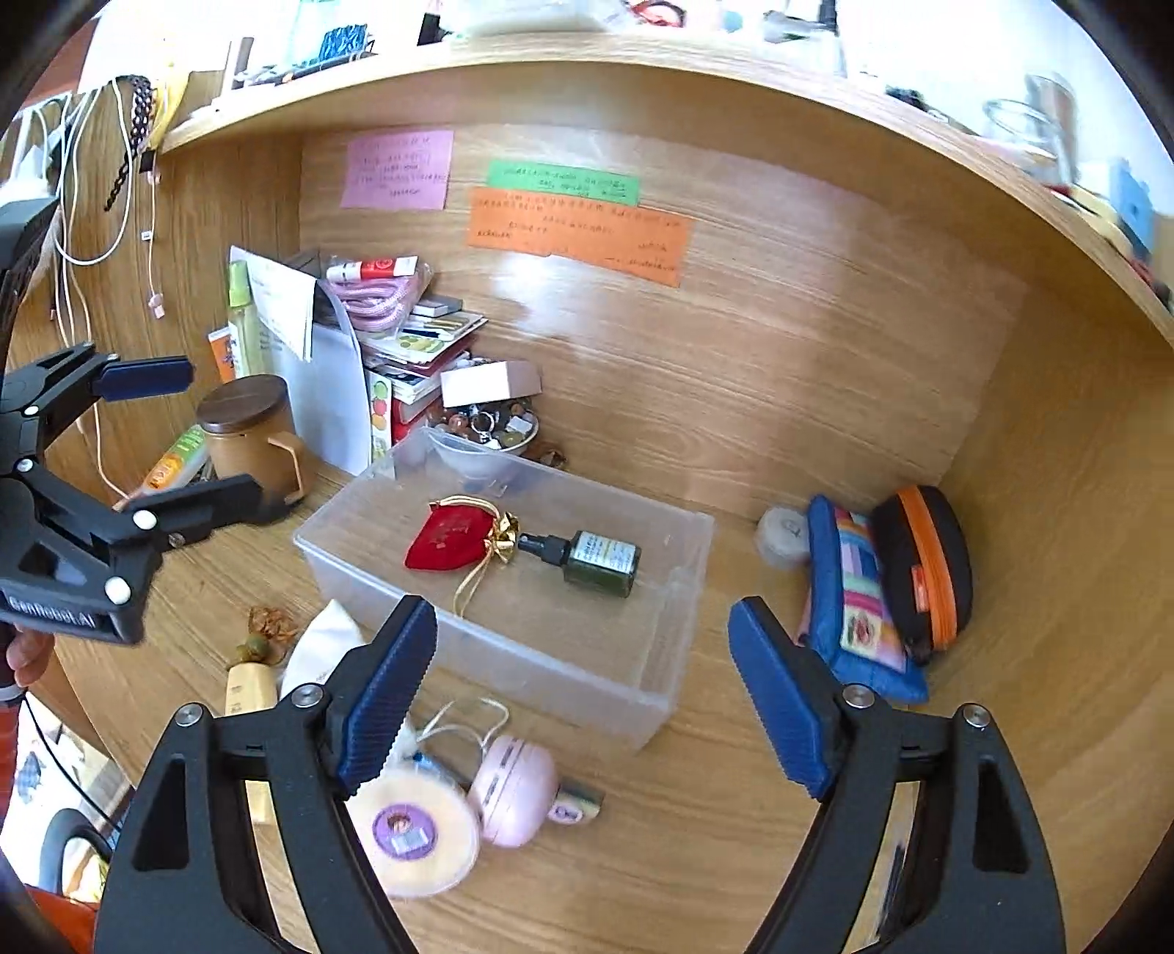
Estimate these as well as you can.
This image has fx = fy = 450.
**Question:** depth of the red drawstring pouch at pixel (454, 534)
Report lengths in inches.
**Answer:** 13.9 in

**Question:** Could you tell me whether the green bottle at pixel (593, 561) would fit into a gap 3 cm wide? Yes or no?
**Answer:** no

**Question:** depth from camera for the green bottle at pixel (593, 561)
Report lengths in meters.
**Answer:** 0.333 m

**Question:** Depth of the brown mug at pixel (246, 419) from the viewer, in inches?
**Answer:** 11.2 in

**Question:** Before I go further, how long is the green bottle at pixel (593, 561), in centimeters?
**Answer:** 9.5 cm

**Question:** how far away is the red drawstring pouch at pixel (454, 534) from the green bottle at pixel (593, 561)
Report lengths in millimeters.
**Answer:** 114 mm

